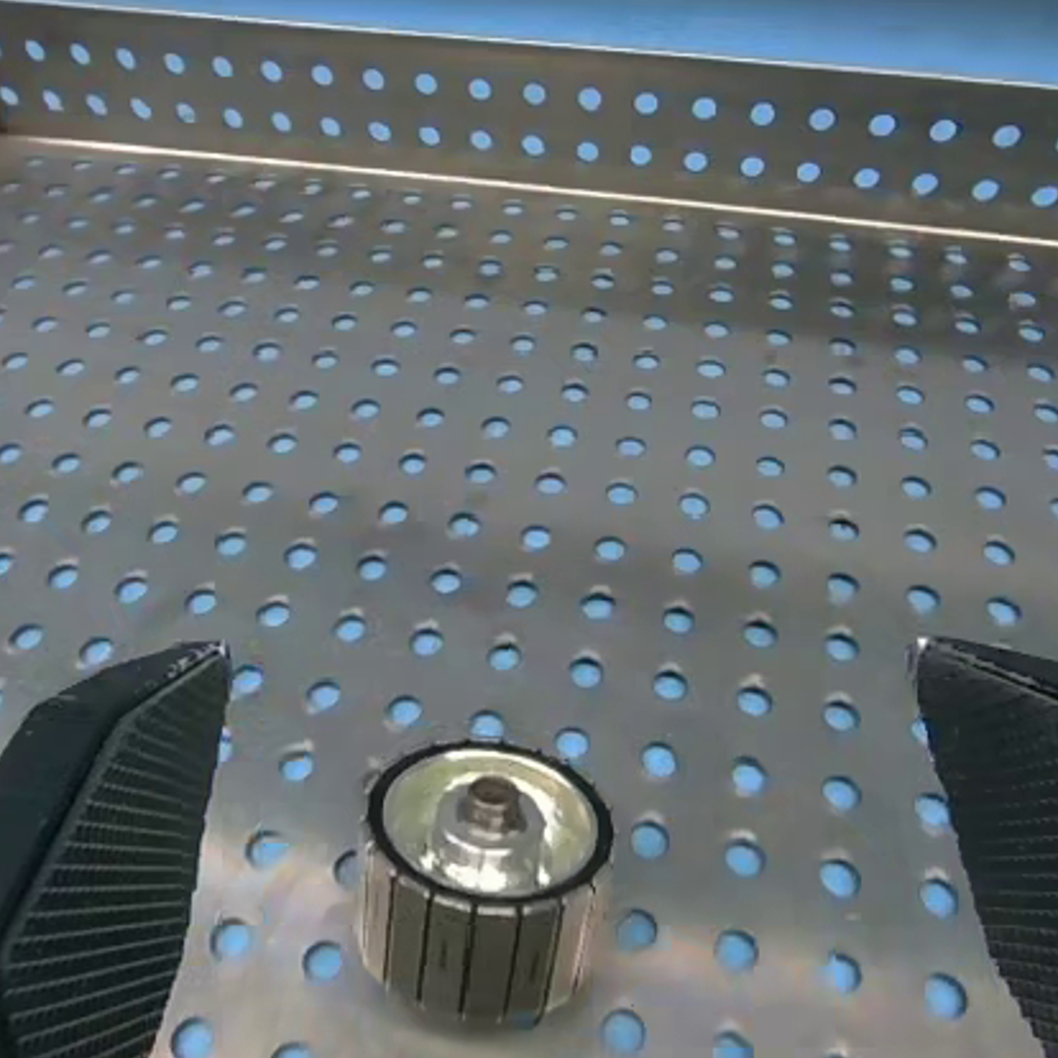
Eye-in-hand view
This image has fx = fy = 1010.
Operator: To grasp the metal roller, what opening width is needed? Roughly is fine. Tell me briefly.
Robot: Looks like 4 centimetres.
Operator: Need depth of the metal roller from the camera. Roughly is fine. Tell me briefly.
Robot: Estimated at 15 centimetres.
